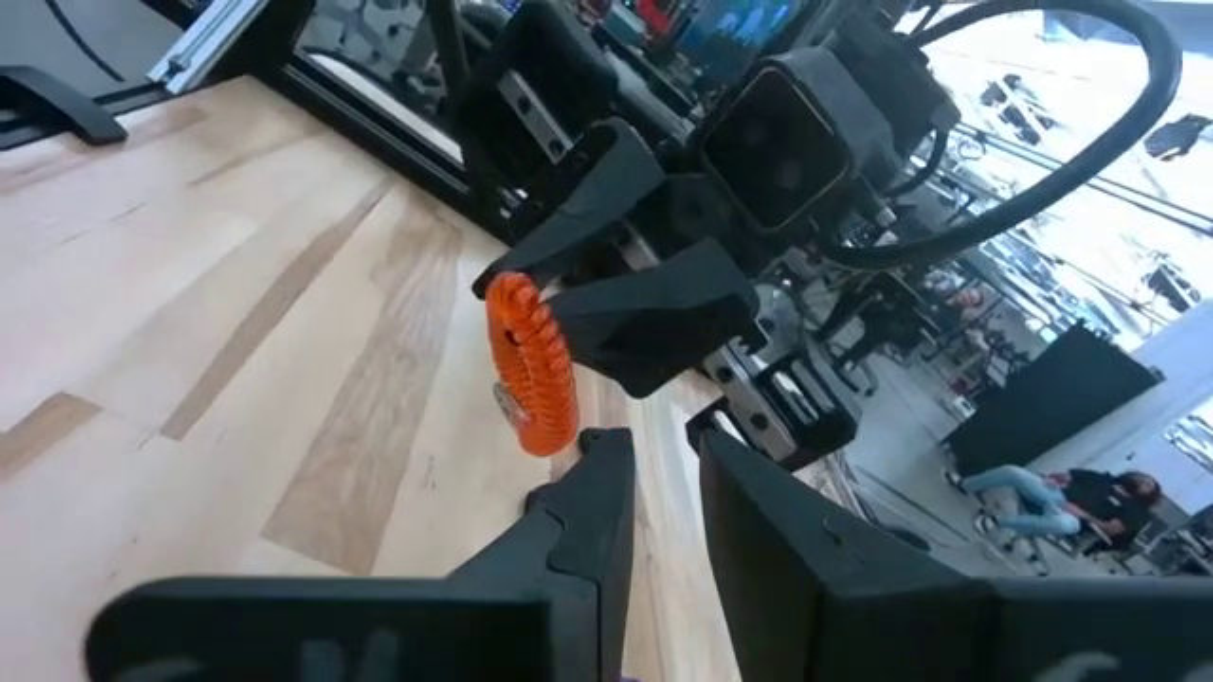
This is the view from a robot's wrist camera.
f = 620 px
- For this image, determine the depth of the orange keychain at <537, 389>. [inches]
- That's 5.9in.
